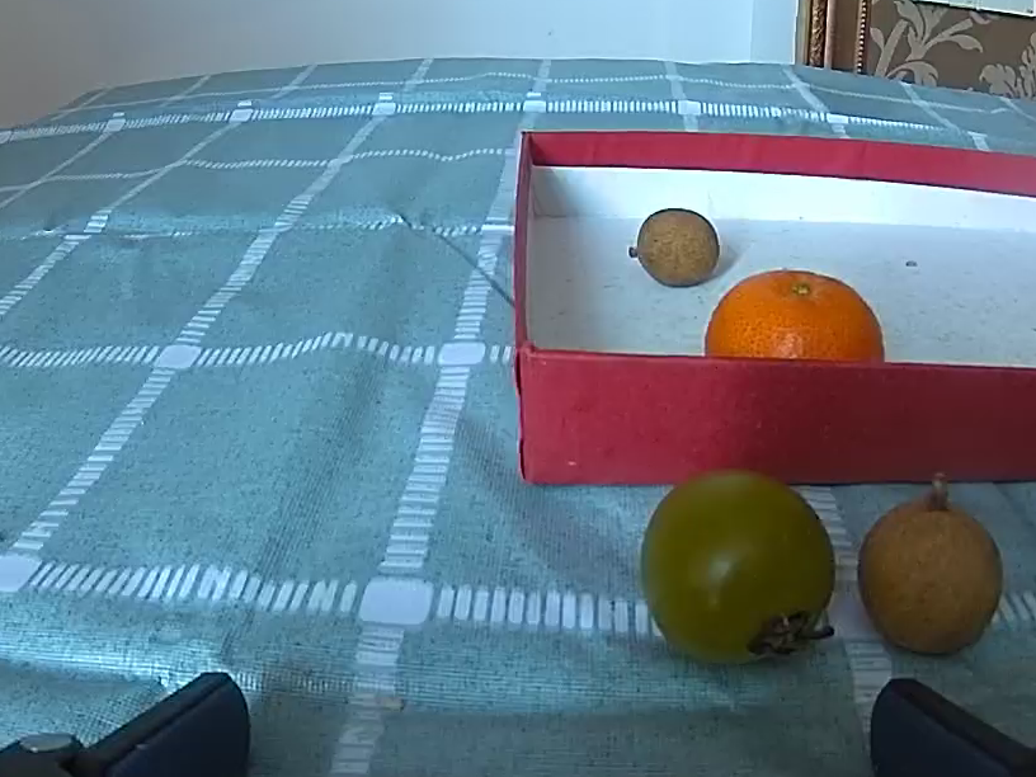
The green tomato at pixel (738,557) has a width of 3.3 cm.
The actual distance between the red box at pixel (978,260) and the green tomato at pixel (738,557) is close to 24.4 cm.
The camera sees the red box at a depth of 33.5 cm.
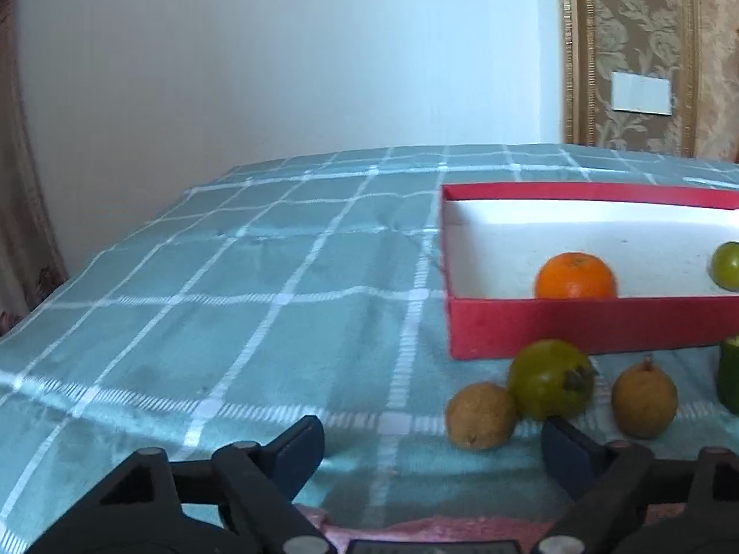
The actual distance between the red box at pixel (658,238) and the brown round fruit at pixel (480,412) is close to 25.9 cm.
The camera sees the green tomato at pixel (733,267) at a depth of 23.7 cm.
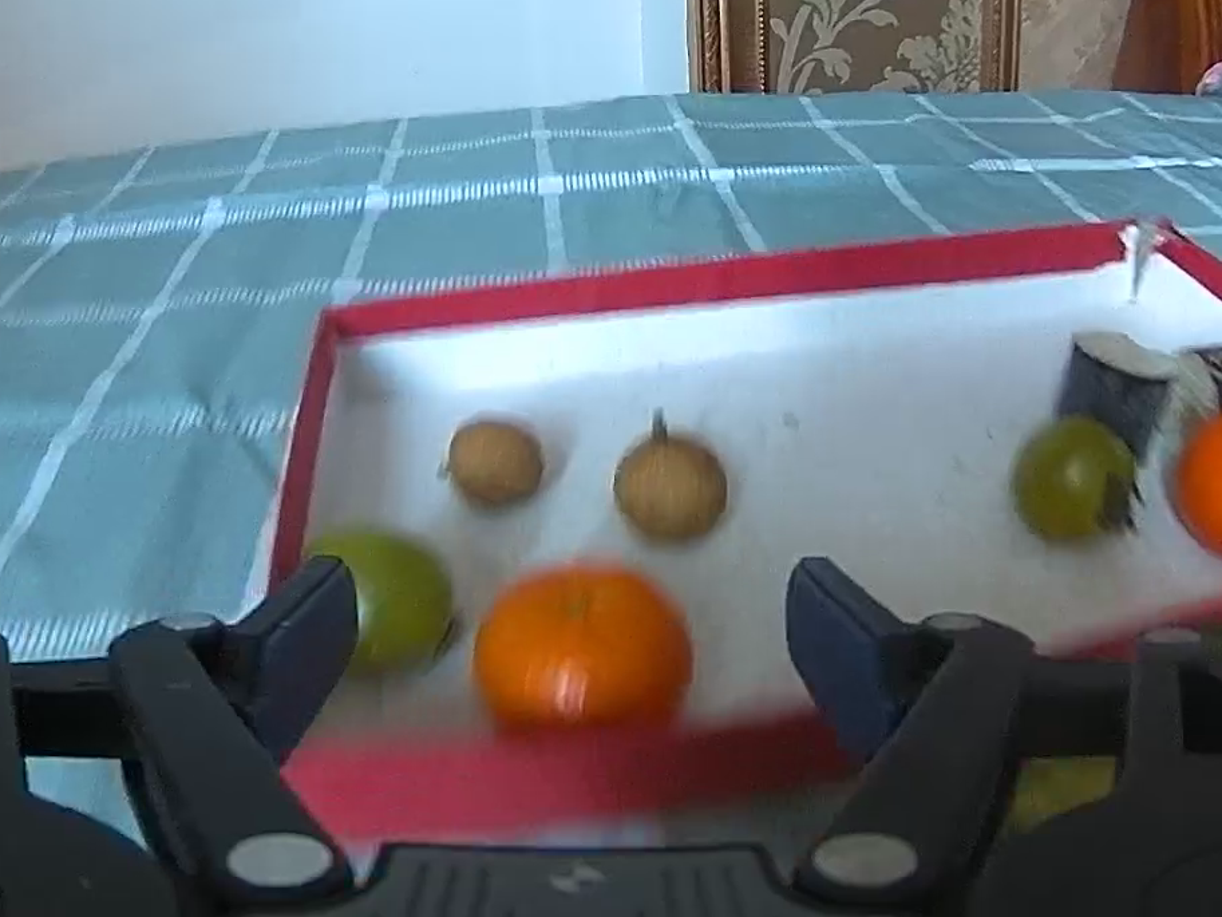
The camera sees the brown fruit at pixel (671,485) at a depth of 24.5 cm.
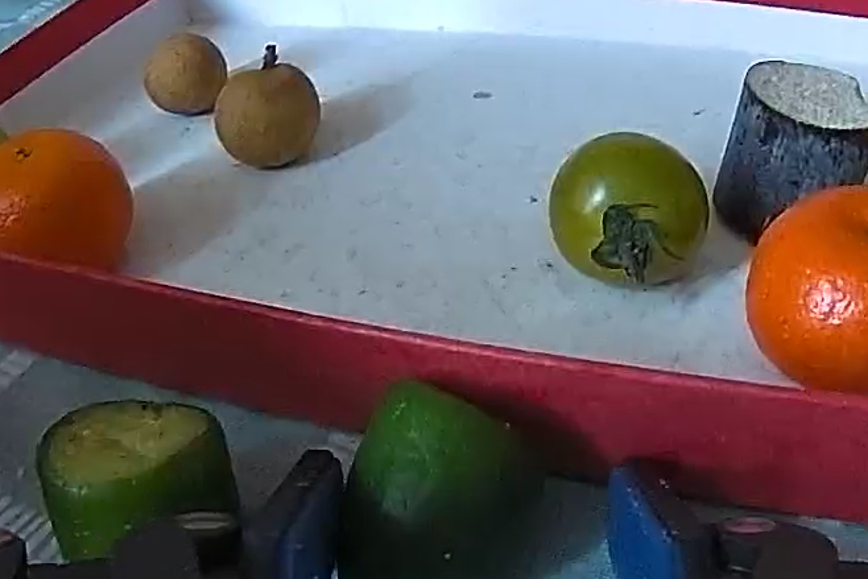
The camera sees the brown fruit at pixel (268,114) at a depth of 26.0 cm.
